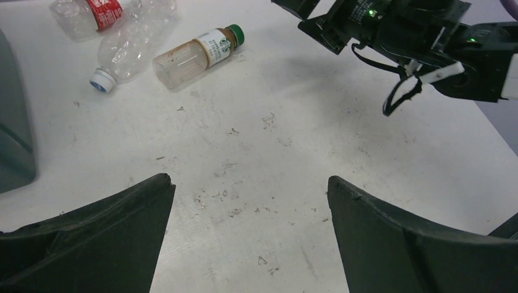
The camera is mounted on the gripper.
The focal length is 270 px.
[INFO] axial distance tip to the cap @ x=103, y=82: 244 millimeters.
[INFO] the cap @ x=103, y=82 lateral position vs fingertips: Left 230 millimeters.
[INFO] sideways alignment to the bottle @ x=182, y=62: Left 118 millimeters.
